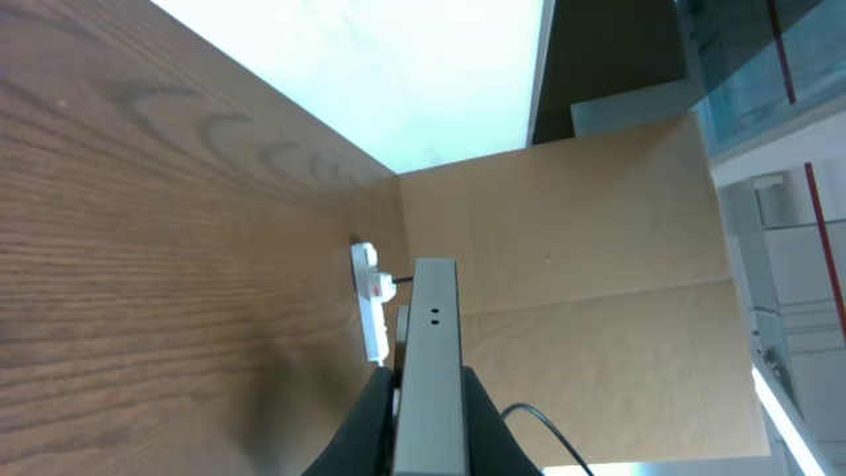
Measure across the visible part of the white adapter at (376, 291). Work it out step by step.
Physical size ≈ 20.7 cm
Opposite edges: (368, 242), (387, 355)
Apparent size = √((387 − 368)² + (355 − 242)²) = 115 px
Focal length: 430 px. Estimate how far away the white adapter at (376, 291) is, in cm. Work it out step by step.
Depth = focal length × physical size / apparent size = 430 × 20.7 / 115 = 77.4 cm
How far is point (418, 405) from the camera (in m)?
0.077
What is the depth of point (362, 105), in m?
0.682
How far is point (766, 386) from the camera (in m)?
2.919
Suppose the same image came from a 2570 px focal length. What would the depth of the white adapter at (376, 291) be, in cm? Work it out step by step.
Depth = focal length × physical size / apparent size = 2570 × 20.7 / 115 = 462.6 cm
